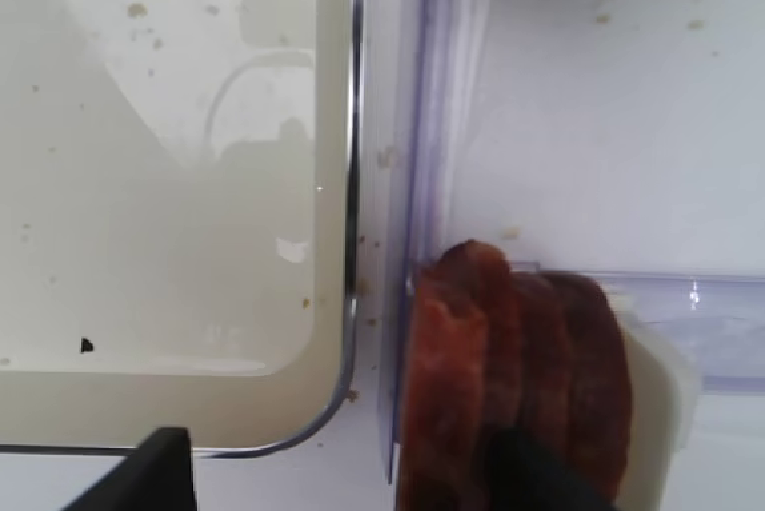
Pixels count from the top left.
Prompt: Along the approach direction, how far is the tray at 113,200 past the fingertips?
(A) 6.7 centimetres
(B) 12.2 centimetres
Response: (A)

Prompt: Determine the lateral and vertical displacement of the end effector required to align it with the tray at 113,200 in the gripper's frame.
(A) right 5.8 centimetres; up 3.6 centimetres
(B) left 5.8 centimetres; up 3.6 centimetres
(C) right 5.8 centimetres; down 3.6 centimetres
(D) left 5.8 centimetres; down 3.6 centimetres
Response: (B)

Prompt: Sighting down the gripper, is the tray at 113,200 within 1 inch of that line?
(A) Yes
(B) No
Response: (B)

